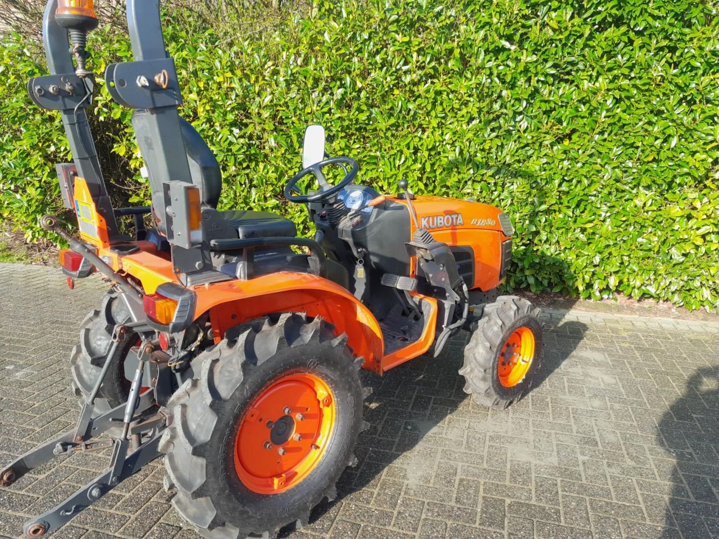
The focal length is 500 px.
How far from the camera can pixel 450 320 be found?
10.4 ft

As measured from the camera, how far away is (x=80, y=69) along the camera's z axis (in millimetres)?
2125

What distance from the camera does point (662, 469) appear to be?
2703 mm

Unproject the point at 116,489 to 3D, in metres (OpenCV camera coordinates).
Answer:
(-1.21, 1.09, 2.50)

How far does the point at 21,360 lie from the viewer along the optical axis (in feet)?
12.6

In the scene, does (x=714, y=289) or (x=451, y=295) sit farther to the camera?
(x=714, y=289)

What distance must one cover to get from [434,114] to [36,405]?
399cm

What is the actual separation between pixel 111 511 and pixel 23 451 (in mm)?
827

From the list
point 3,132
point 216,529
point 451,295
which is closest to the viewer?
point 216,529

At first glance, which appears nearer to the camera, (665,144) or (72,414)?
(72,414)

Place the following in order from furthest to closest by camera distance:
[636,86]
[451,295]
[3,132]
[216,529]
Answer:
[3,132], [636,86], [451,295], [216,529]

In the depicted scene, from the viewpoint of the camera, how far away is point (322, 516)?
234cm

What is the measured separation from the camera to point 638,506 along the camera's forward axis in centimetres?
243

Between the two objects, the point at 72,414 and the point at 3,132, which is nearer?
the point at 72,414

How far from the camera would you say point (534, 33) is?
4535 millimetres

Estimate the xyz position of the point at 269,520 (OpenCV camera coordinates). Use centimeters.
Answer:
(-38, 106, 212)

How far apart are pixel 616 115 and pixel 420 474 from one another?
3726 millimetres

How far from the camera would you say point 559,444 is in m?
2.91

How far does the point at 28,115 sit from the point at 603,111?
6034 millimetres

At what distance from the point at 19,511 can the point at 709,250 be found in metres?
5.65

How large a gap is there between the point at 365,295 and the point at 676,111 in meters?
3.41

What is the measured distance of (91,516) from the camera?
2322 millimetres

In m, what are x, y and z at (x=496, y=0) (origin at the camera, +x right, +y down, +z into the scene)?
(1.24, -2.42, 4.54)
